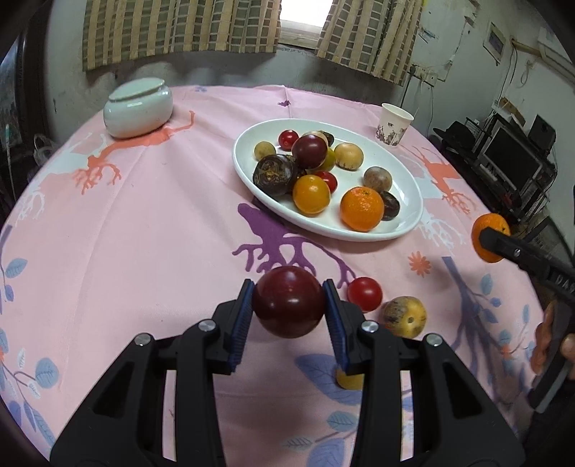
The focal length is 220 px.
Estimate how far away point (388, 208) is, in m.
0.23
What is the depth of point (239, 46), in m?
0.62
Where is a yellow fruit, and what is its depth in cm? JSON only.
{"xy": [349, 381], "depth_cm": 12.0}
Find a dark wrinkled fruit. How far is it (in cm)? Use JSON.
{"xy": [274, 174], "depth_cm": 20.8}
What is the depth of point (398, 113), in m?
0.38
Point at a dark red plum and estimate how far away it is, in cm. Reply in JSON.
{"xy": [288, 301], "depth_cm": 9.7}
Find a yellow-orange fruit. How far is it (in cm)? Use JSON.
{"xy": [311, 194], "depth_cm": 20.5}
